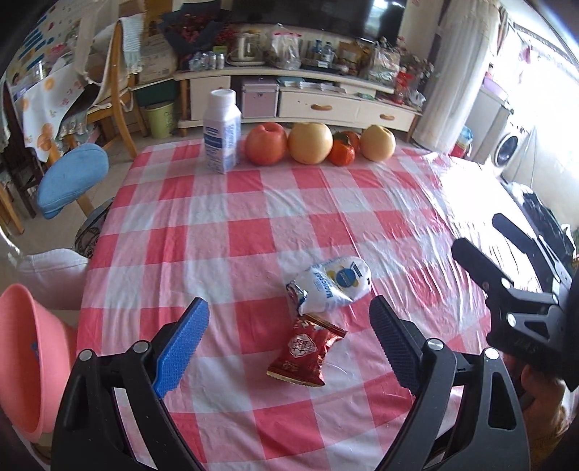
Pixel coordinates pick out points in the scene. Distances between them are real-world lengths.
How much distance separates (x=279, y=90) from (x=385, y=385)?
1436mm

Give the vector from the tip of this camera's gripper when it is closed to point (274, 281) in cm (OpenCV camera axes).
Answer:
(-1.8, 1.2, 11.6)

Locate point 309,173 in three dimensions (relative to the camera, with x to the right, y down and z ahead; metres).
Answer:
(0.034, -0.117, 0.379)

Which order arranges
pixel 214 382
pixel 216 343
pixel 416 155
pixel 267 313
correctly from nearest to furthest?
pixel 214 382
pixel 216 343
pixel 267 313
pixel 416 155

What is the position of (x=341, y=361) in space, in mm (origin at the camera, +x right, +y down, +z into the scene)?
(51, 124, 198)

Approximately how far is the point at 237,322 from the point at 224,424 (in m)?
0.108

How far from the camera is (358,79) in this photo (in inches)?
46.10

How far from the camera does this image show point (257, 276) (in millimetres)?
247

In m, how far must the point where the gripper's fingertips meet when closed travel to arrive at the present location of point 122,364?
0.099

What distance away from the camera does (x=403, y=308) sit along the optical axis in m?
0.242

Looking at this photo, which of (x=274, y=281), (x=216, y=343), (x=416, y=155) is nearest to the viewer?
(x=216, y=343)

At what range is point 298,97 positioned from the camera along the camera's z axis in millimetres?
1190

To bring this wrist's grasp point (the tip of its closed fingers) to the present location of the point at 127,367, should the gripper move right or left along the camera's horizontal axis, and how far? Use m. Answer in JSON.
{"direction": "left", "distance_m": 0.057}

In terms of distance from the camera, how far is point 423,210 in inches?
14.38

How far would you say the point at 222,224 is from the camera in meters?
0.287

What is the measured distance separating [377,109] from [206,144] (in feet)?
4.921

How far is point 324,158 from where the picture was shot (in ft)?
1.249

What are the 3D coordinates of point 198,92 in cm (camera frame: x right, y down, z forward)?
(-54.9, -87.7, 103.4)

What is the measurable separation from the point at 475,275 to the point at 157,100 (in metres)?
1.628

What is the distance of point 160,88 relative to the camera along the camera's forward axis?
3.171 ft

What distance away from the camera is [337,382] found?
184mm

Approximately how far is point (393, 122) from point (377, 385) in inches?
70.77

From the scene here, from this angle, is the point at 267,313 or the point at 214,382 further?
the point at 267,313

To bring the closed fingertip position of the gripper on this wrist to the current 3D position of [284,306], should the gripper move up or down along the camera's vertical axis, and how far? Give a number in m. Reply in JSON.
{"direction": "down", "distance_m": 0.036}

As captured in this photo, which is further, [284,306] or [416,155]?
[416,155]

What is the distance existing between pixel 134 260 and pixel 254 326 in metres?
0.175

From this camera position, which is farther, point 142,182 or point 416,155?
point 416,155
